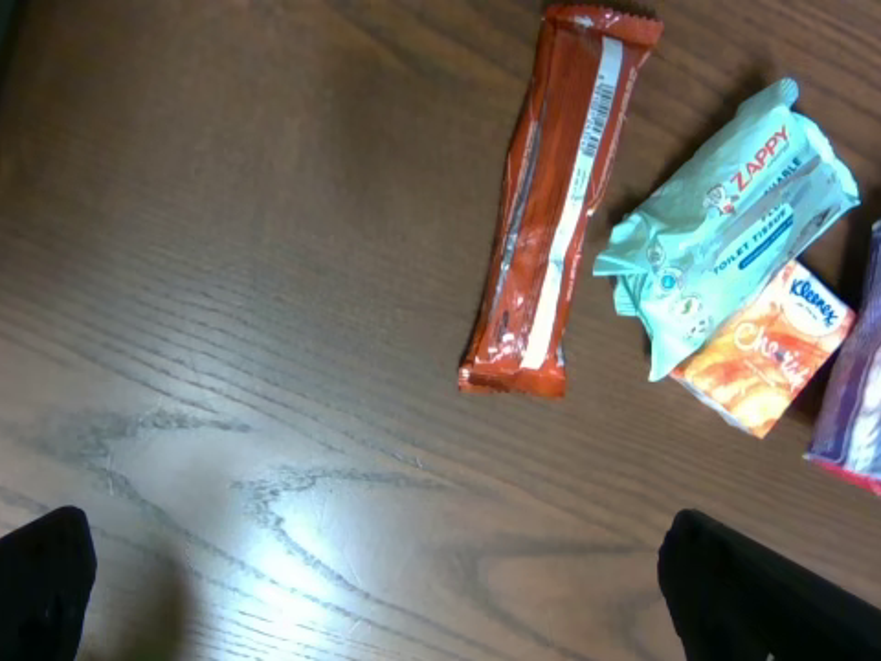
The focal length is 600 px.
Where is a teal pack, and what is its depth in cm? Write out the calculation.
Location: (760, 191)
Opposite edges: (673, 176), (768, 281)
Span in pixels = √((768 − 673)² + (281 − 176)²) = 142 px
Actual span ≈ 6.1 cm
Distance from the camera = focal length × actual span ÷ span in pixels = 600 × 6.1 ÷ 142 = 25.8 cm
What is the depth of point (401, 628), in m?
0.32
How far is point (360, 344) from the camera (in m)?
0.29
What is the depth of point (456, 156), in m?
0.28
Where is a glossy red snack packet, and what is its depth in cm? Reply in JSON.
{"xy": [597, 39], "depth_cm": 25.4}
